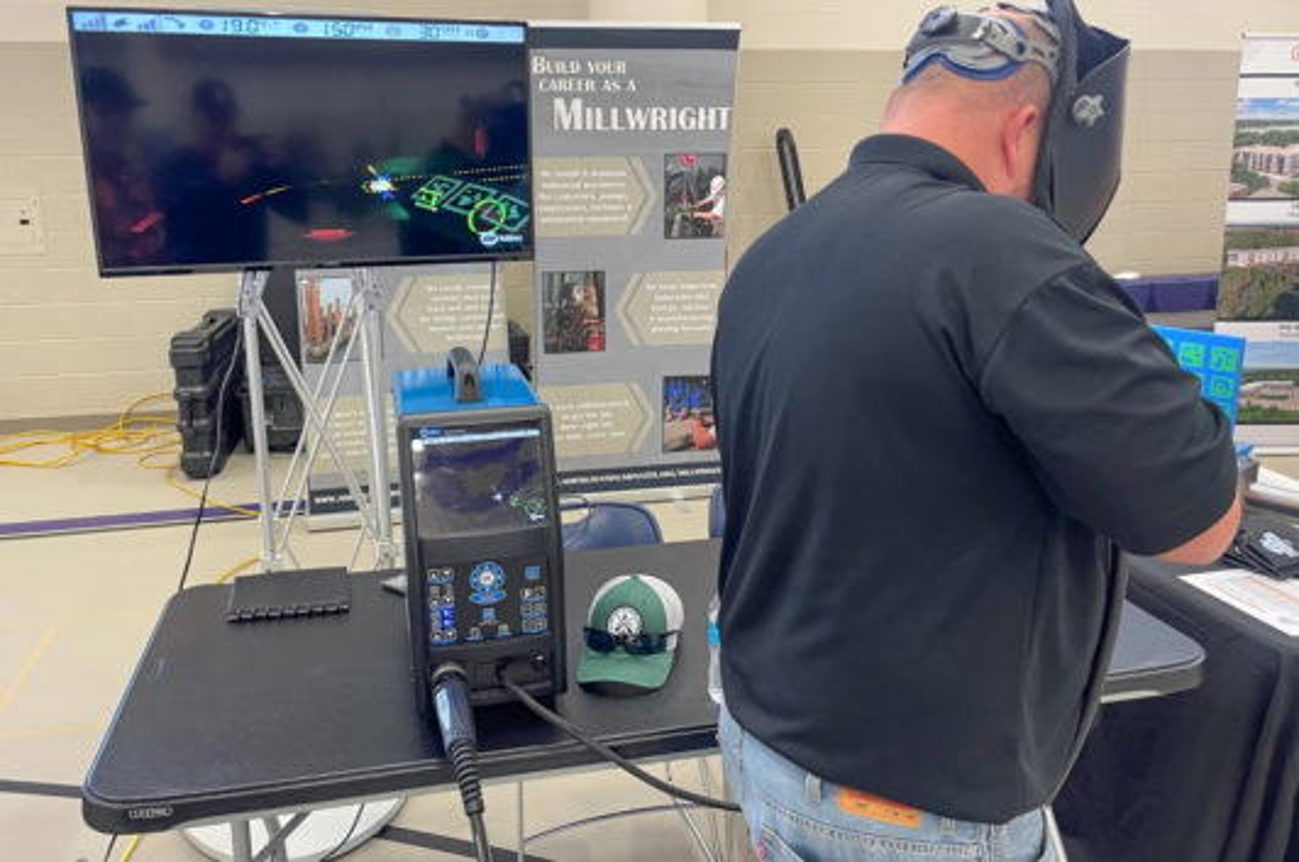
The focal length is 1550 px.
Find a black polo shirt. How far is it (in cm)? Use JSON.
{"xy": [938, 482], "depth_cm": 186.0}
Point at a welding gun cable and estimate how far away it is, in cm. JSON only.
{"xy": [609, 750], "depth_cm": 225.3}
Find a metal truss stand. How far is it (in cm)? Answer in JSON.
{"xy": [321, 421], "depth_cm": 321.9}
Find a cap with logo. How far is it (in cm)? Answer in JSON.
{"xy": [631, 633], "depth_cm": 246.2}
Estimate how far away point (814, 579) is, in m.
1.949
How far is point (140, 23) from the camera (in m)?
2.762
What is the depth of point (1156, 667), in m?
2.473
